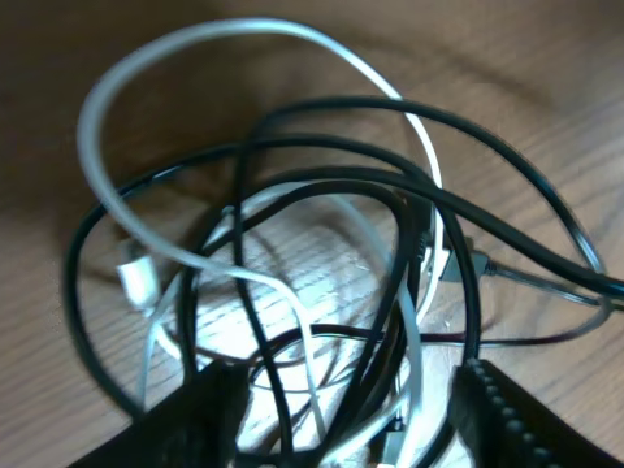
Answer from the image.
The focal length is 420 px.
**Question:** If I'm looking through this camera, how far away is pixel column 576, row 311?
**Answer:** I'd say 8.2 in.

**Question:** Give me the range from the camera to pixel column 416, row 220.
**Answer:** It's 6.7 in away.

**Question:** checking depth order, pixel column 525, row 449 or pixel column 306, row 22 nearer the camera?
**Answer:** Pixel column 525, row 449, by the look of it.

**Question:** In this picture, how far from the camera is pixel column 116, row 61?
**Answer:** It's about 5.4 in away.

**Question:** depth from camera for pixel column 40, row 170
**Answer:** Roughly 5.4 in from the viewpoint.

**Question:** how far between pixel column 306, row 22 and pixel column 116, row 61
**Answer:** Close to 2.5 in.

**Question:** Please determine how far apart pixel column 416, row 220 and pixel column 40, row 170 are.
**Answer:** Straight line: 5.1 in.

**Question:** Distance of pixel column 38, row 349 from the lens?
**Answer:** About 5.9 in.

